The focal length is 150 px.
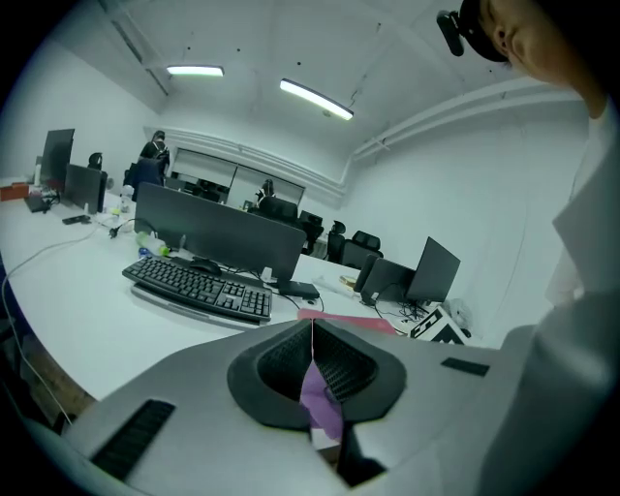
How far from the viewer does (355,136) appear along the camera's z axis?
2.732m

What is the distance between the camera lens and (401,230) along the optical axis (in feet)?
6.003

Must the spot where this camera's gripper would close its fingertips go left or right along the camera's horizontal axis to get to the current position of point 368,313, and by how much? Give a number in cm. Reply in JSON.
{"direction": "right", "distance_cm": 26.6}

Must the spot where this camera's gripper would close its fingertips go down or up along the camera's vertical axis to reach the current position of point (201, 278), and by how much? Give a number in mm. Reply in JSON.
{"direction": "down", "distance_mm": 38}

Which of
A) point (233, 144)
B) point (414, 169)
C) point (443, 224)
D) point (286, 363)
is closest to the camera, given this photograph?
point (286, 363)

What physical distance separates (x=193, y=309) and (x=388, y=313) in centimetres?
85.1

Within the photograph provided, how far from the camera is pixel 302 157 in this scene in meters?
2.985

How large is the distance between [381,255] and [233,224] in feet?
5.375

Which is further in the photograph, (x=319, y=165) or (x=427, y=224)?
(x=319, y=165)

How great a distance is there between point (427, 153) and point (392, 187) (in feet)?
2.507

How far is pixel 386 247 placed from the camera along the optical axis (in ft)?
6.641

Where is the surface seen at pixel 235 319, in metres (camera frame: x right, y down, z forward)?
(-0.191, 0.180, 0.324)

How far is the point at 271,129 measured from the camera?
2676 millimetres

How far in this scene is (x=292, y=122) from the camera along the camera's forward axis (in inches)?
106.34

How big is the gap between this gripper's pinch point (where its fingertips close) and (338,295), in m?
0.668

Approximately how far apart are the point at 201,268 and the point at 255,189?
3448 millimetres

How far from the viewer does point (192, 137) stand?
2.184 m

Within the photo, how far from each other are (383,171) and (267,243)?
283.8 cm

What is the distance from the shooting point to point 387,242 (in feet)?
6.593

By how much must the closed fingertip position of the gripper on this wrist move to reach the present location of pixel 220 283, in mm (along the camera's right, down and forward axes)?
(-282, 54, 282)

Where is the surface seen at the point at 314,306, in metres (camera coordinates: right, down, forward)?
(0.010, 0.237, 0.563)

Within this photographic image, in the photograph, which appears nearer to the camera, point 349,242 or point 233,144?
point 349,242

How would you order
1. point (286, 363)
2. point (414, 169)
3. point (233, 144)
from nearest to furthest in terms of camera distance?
point (286, 363)
point (414, 169)
point (233, 144)

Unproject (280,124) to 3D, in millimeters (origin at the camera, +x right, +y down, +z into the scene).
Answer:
(-703, -2769, 2673)

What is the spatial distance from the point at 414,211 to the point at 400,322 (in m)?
1.660

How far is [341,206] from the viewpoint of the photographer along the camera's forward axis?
3.736 metres
